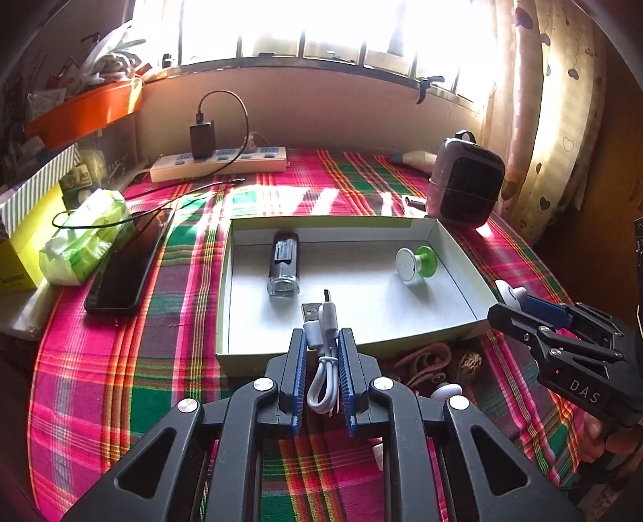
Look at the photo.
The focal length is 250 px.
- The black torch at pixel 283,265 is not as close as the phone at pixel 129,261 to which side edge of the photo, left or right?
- left
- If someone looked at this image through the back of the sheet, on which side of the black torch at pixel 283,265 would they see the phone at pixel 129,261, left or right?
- right
